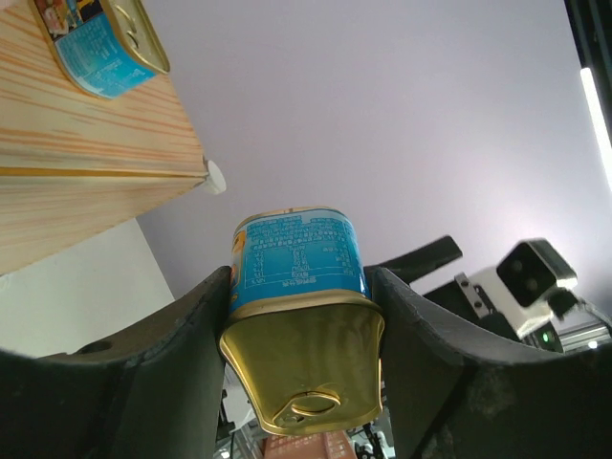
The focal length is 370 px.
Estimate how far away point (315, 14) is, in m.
0.730
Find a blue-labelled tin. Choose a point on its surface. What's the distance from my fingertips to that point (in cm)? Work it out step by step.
Where the fingertips would meet: at (303, 276), depth ≈ 14.9 cm
Blue-labelled tin: at (292, 251), depth ≈ 13.0 cm
Forward = object depth - fingertip depth = 13.0 - 14.9 = -1.9 cm
Right of the fingertips ≈ -0.4 cm
Down from the fingertips ≈ -1.1 cm
Straight-line distance = sqrt(forward^2 + right^2 + down^2) = sqrt((-1.9)^2 + (-0.4)^2 + (-1.1)^2) = 2.2 cm
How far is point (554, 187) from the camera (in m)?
0.751
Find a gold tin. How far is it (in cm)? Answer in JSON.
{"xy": [300, 351], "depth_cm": 12.9}
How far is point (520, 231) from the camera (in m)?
0.773
